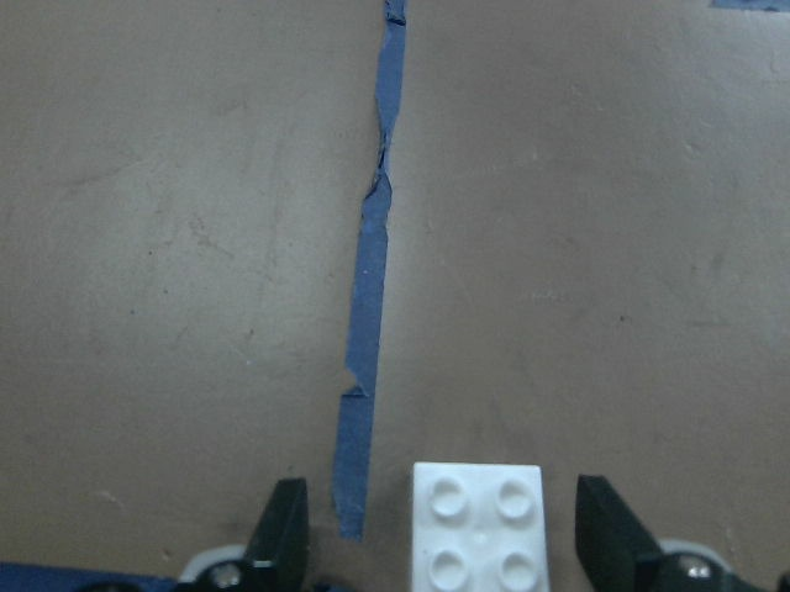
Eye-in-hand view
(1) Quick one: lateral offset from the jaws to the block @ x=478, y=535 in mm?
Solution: 8 to the right
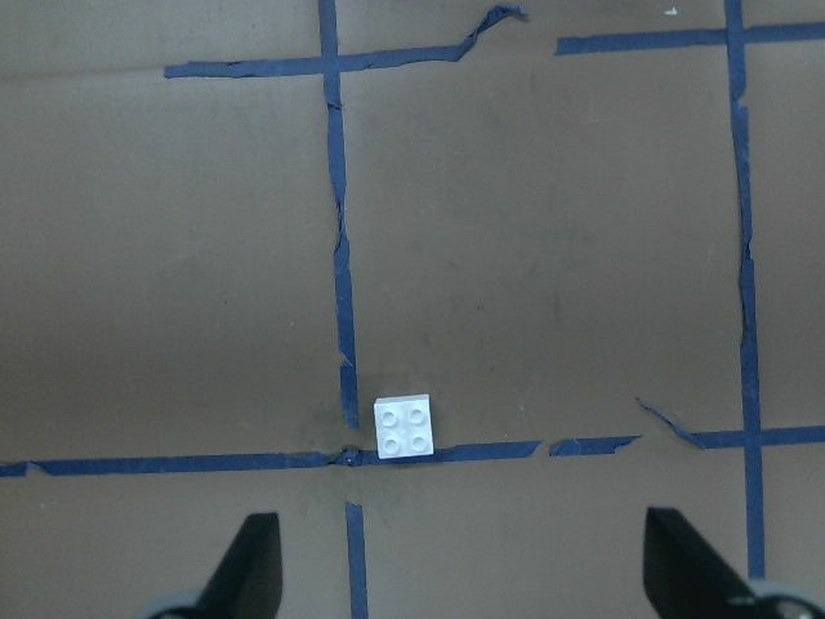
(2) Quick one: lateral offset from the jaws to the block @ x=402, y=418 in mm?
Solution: 19 to the left
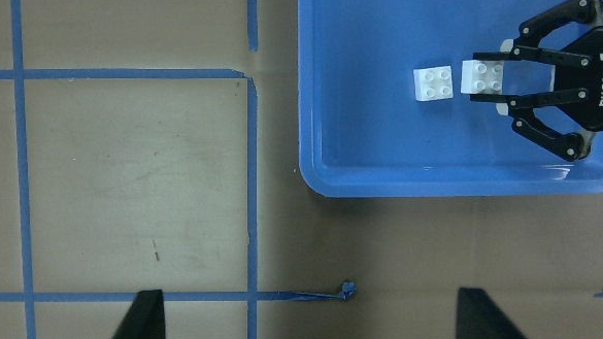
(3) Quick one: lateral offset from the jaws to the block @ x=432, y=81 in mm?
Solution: 142 to the right
